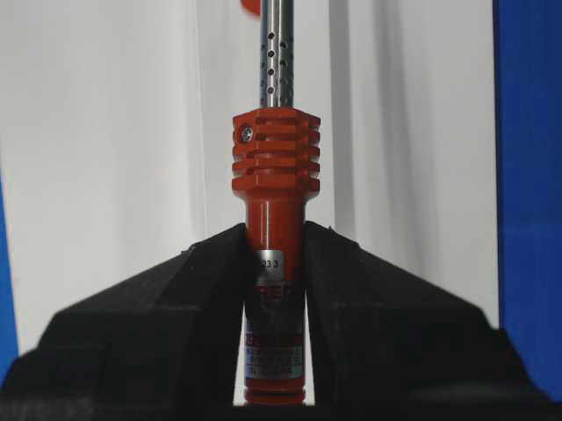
Looking through the camera, the spot at 510,375 is about 3 in away.
Looking through the camera, the spot at 109,57 is about 10 in away.
Looking through the camera, the ribbed red collar at 274,153 is about 6 in away.
Looking through the camera, the spot at 441,143 is about 10 in away.
Looking through the camera, the spot at 370,182 is about 10 in away.
Looking through the camera, the spot at 25,142 is about 9 in away.
